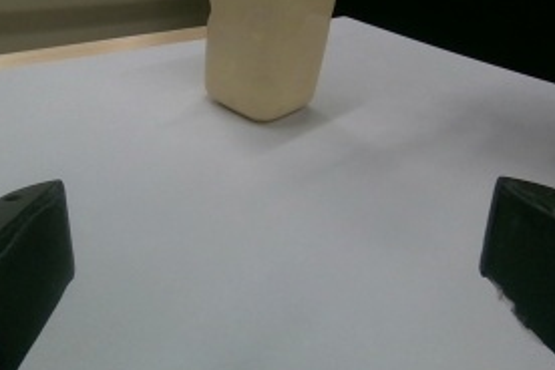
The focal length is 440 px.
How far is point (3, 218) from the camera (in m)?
0.069
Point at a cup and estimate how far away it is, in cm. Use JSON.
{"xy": [266, 39], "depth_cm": 32.8}
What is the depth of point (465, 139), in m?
0.390
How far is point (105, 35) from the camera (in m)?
1.690
